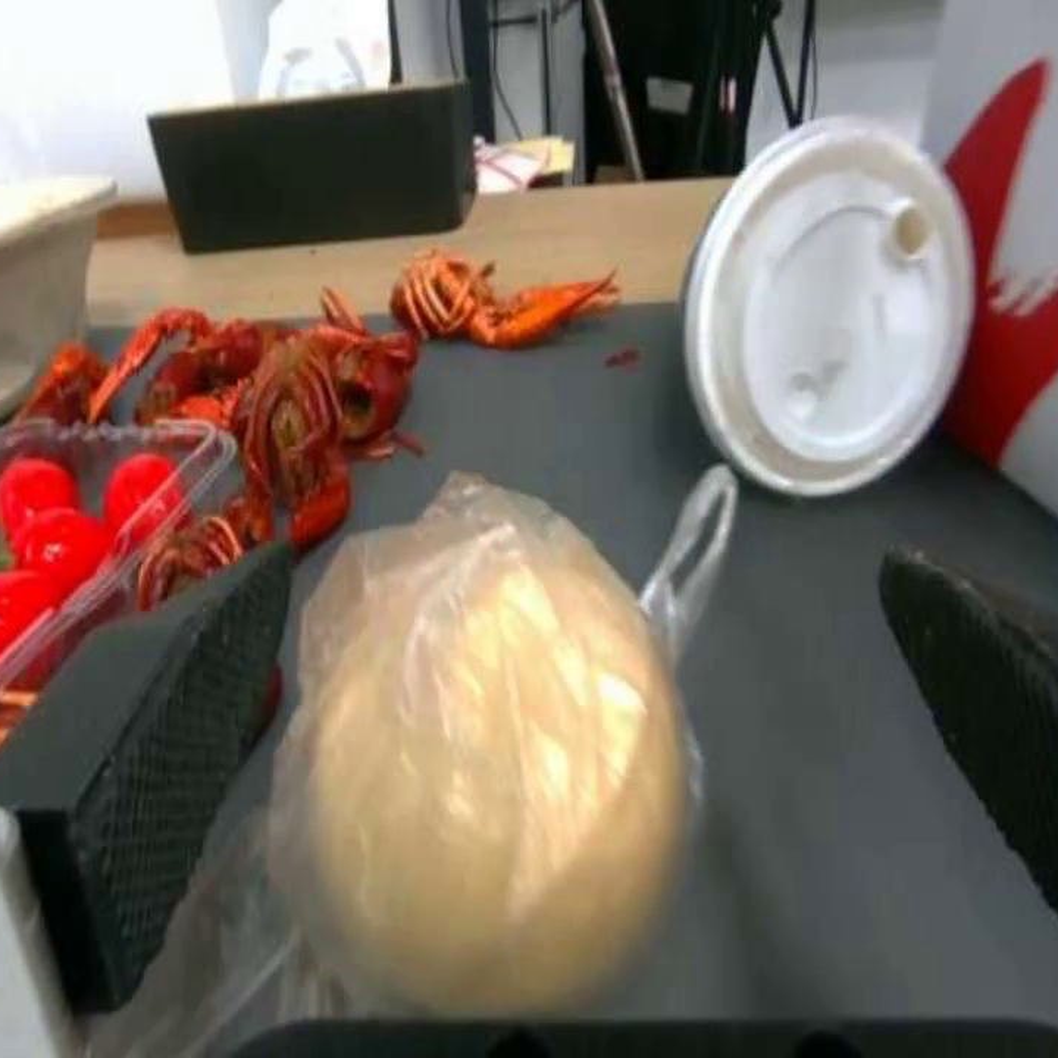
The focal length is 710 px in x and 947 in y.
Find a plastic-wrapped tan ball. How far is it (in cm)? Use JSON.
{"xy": [488, 747], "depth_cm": 12.4}
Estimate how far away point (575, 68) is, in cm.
218.0
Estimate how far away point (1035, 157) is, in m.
0.206
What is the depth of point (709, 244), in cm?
22.8
